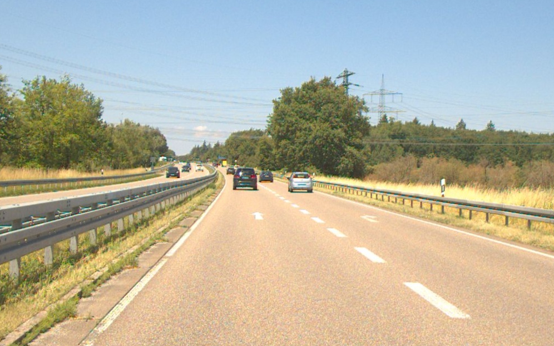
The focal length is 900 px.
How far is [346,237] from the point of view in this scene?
69.3ft

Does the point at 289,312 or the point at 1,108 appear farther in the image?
the point at 1,108

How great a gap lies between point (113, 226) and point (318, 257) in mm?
5397

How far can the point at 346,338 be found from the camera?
8310mm

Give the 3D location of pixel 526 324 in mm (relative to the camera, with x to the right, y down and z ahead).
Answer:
(2597, 1504, 9350)

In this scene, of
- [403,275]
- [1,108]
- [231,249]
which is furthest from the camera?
[1,108]

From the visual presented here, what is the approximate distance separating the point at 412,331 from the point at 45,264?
5.89 meters

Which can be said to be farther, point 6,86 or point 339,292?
point 6,86

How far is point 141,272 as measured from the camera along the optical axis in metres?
13.6

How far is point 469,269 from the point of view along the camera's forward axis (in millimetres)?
14617

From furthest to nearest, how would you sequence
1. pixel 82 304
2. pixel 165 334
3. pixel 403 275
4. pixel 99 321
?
1. pixel 403 275
2. pixel 82 304
3. pixel 99 321
4. pixel 165 334

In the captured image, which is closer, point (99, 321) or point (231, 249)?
point (99, 321)

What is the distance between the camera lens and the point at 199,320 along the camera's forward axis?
922cm

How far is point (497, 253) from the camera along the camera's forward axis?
17.9m

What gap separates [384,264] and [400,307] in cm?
490

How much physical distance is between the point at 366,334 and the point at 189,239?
11751 mm

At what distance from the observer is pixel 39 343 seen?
8020mm

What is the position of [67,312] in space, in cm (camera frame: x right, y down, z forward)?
(-214, 136, 918)

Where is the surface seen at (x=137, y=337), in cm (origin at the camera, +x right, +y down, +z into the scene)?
(-128, 143, 821)

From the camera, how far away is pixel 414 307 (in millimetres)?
10384

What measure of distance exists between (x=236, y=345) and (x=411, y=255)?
969 cm

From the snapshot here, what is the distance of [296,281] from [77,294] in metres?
3.42

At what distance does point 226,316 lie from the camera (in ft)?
31.3
